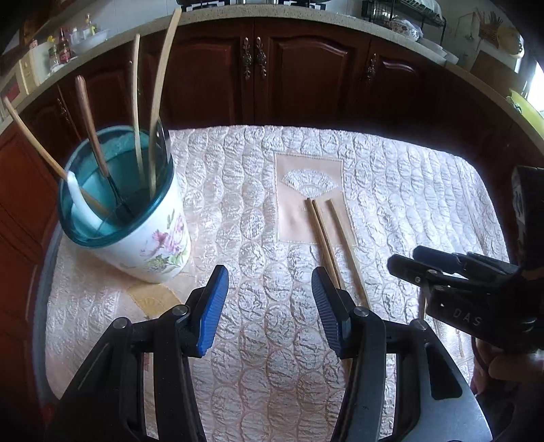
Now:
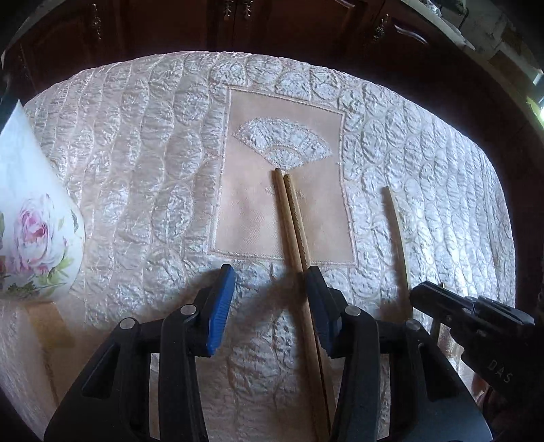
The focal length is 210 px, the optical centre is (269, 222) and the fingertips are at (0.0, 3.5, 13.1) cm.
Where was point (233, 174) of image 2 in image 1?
[284, 202]
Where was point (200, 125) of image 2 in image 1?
[260, 175]
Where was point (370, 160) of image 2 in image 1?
[362, 186]
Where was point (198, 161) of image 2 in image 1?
[263, 196]
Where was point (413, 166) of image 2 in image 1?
[393, 185]
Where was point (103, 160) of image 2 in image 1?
[196, 195]
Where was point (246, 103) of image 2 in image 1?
[285, 161]
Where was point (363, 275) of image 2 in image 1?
[363, 251]
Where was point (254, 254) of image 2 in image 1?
[300, 242]
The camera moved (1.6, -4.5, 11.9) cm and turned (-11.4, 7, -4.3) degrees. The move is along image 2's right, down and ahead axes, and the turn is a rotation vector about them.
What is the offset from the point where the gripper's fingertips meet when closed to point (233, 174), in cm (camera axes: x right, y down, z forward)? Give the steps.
Match in image 1: (284, 202)
Lens distortion: small
With the camera's turn undone = (284, 202) rotated by (11.4, -7, 4.3) degrees = (261, 159)
Shift in x = 261 - 233 = 28 px
Pixels from centre = 261 - 269 = -8 px
Depth = (focal length * move right - pixels from centre * move ahead) / shift = (210 * 1.6 - (-8) * 11.9) / 28 = (336 - (-95.2)) / 28 = 431.2 / 28 = 15.4 cm
Right of the camera = (x - centre x) * depth / focal length = (233 - 269) * 15.4 / 210 = -2.6 cm
Down from the camera = (y - centre y) * depth / focal length = (174 - 222) * 15.4 / 210 = -3.5 cm
Offset = (right, down, depth) - fingertips = (-2.6, -3.5, 15.4) - (0.0, 3.5, 13.1) = (-2.6, -7.0, 2.3) cm
If I closed now, would that point be between the fingertips? no
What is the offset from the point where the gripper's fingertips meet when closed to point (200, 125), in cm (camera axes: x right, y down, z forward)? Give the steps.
Match in image 1: (260, 175)
Lens distortion: too large to triangulate
Depth ~ 15.0 cm
Right of the camera ~ -5.6 cm
Down from the camera ~ -7.8 cm
Offset = (right, down, depth) - fingertips = (-5.6, -7.8, 15.0) - (0.0, 3.5, 13.1) = (-5.6, -11.3, 1.9) cm
If I closed now, would that point be between the fingertips? no
